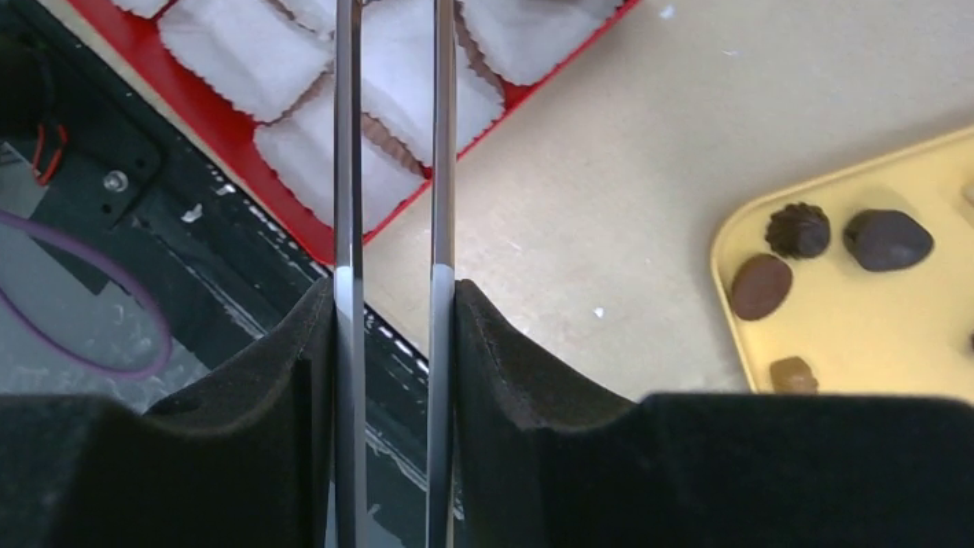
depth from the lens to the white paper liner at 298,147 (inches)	13.4
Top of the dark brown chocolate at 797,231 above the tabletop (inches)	0.8
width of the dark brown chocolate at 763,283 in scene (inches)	1.0
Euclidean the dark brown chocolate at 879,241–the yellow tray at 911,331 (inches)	2.8
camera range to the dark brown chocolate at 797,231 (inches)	11.6
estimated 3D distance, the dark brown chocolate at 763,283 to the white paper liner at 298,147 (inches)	10.1
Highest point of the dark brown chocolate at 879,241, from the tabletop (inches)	1.1
